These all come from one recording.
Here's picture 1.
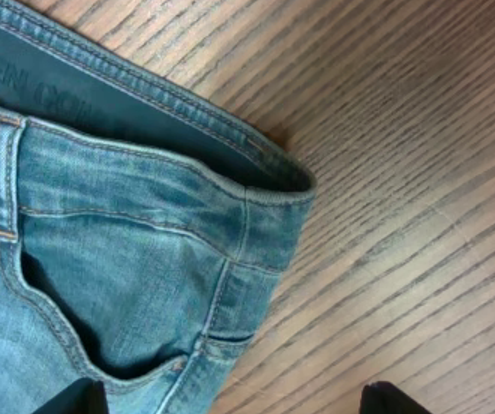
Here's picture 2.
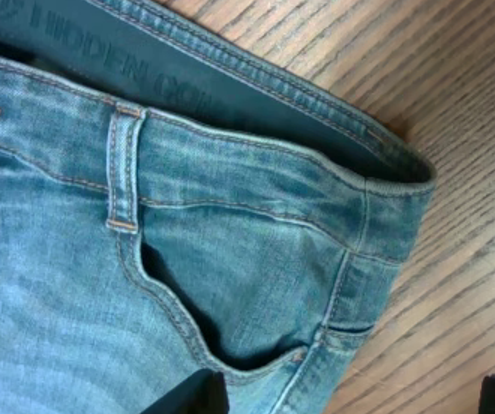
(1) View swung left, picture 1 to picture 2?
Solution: Yes
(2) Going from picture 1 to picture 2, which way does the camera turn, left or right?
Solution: Left
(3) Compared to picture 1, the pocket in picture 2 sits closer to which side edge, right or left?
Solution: Right
